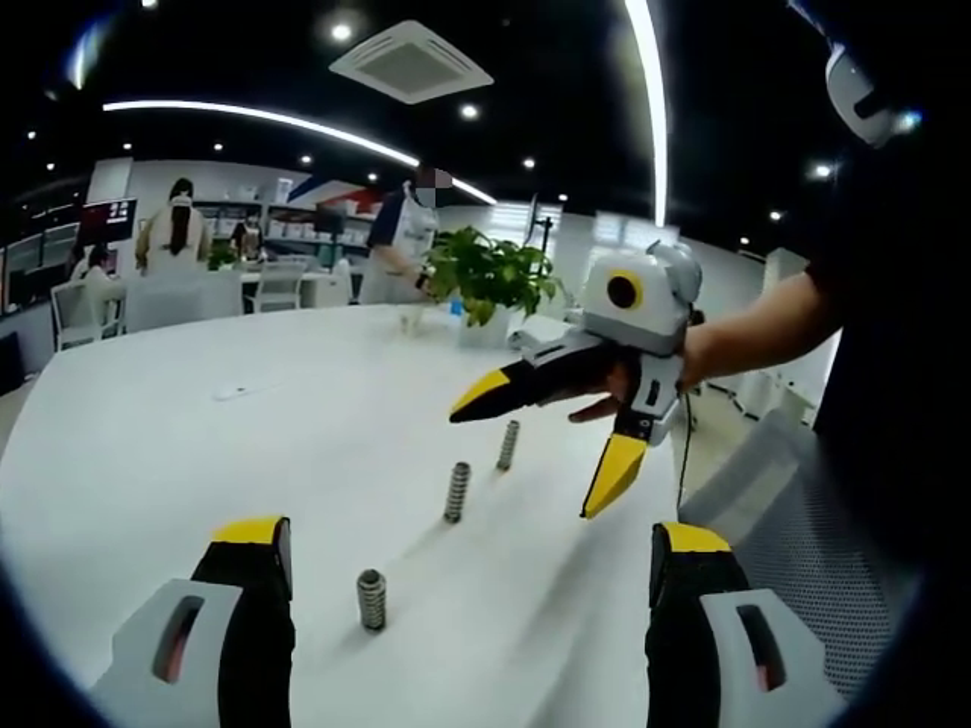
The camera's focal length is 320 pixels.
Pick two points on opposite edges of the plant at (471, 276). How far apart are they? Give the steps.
Real size ≈ 33.1 cm
Opposite edges: (430, 263), (541, 299)
Apparent size = sqrt((541 - 430)^2 + (299 - 263)^2) = 117 px
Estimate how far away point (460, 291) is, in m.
0.83
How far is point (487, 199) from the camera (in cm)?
498.6
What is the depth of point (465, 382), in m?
0.60
